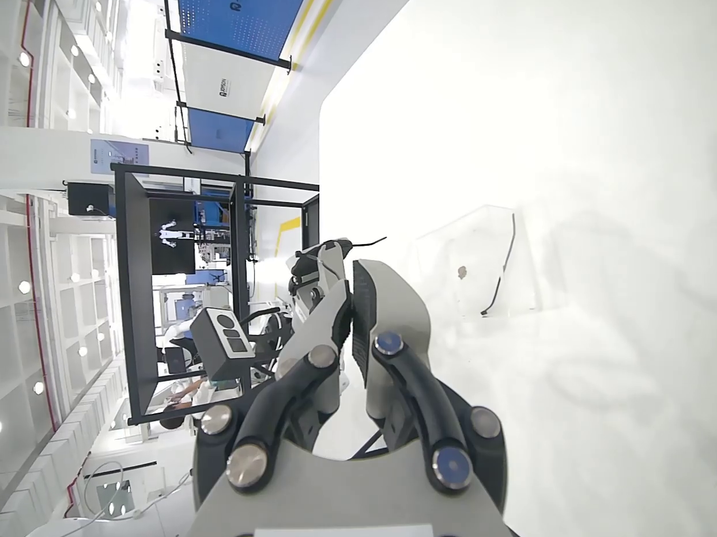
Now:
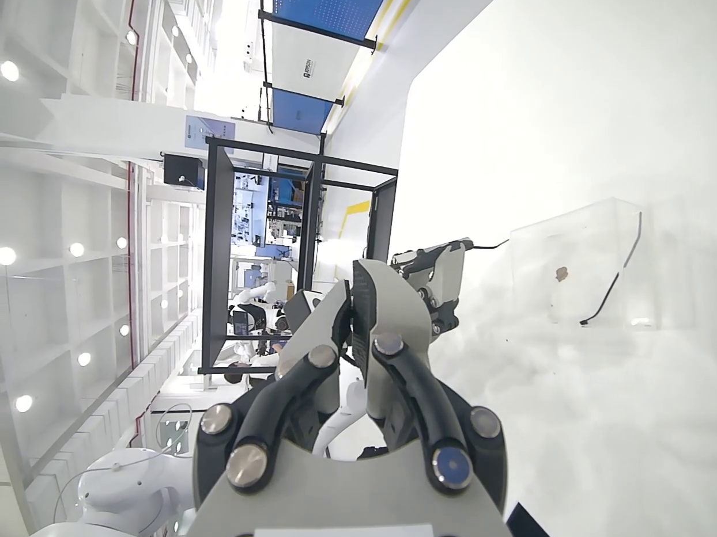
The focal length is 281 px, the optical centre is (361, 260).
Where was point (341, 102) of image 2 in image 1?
[262, 120]
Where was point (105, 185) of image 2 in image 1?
[1, 223]
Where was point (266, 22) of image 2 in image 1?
[175, 41]
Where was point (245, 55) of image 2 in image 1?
[155, 74]
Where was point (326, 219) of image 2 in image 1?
[260, 238]
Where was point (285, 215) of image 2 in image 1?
[215, 238]
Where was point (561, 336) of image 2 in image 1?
[468, 328]
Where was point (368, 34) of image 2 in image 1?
[282, 54]
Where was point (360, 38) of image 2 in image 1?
[274, 58]
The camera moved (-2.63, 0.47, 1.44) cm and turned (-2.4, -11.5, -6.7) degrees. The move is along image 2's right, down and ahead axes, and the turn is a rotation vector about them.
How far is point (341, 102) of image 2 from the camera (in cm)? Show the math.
In image 1: (262, 120)
Lens distortion: small
Without the rotation = (262, 120) rotated by (2.4, 11.5, 6.7) degrees = (337, 104)
Parallax in x = 337 - 341 = -4 px, too small to triangulate
Depth: about 329.7 cm
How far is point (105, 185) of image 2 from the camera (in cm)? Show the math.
In image 1: (1, 223)
Lens distortion: too large to triangulate
Depth: about 353.4 cm
